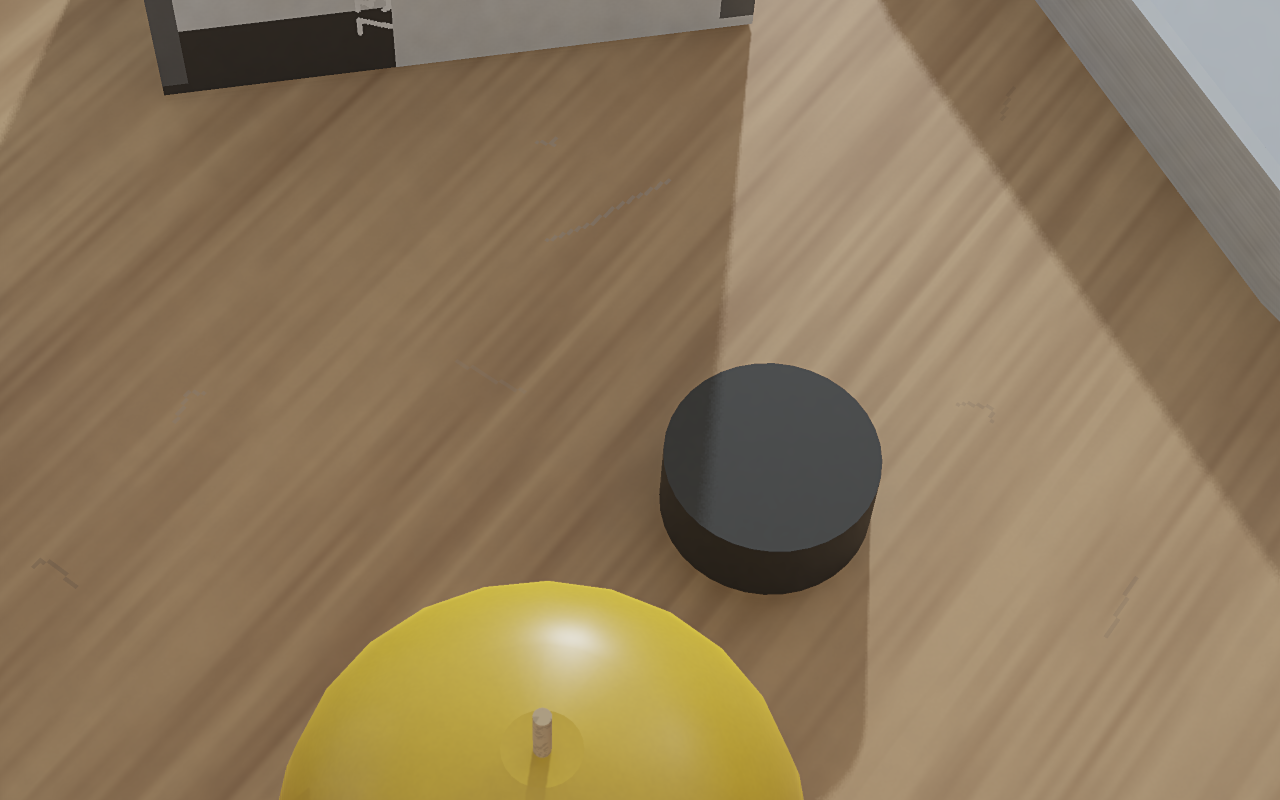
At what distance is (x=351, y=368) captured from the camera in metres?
0.418

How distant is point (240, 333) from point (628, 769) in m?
0.151

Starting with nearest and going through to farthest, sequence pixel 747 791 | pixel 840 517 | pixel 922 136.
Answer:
1. pixel 747 791
2. pixel 840 517
3. pixel 922 136

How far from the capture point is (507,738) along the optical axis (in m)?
0.303

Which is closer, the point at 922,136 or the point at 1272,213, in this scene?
the point at 1272,213

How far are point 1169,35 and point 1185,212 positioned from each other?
0.114ft

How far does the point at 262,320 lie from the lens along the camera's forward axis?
0.423 m

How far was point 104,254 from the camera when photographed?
42.9 centimetres

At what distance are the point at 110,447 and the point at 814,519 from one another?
0.411ft

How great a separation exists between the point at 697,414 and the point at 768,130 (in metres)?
0.079

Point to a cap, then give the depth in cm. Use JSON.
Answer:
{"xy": [769, 478], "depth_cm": 39.0}

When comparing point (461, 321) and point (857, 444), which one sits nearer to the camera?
point (857, 444)

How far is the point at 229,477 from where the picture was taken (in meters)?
0.405

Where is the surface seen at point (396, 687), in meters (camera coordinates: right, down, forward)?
(-0.033, 0.039, 0.313)

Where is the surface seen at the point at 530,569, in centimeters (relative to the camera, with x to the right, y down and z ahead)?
(-1.9, 2.9, 39.7)

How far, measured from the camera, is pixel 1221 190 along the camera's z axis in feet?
1.416

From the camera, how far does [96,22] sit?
45.9cm

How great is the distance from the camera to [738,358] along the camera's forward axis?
0.422 meters
